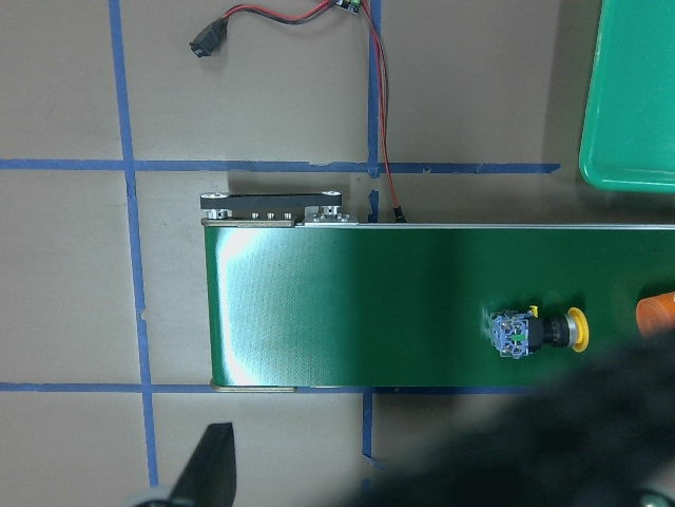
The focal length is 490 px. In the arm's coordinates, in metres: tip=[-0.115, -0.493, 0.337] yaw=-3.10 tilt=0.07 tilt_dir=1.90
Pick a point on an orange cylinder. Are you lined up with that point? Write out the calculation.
Orange cylinder: pixel (655, 312)
Going straight down, the gripper lands at: (350, 264)
Offset right in the image ≈ 0.269 m
Offset up in the image ≈ -0.046 m
Image right, in the arm's axes = (cos(yaw), sin(yaw)) = (cos(-3.10), sin(-3.10)) = (-0.999, -0.042)
Image up, in the arm's axes = (-sin(yaw), cos(yaw)) = (0.042, -0.999)
Move = offset right · image right + offset up · image up = 0.269 · (-0.999, -0.042) + (-0.046) · (0.042, -0.999) = (-0.271, 0.035) m
Target = tip + move = (-0.115, -0.493) + (-0.271, 0.035) = (-0.386, -0.458) m
Length of the move = √((-0.271)² + 0.035²) = 0.273 m
Lined up (within 0.02 m)? 0.273 ≥ 0.02, so no
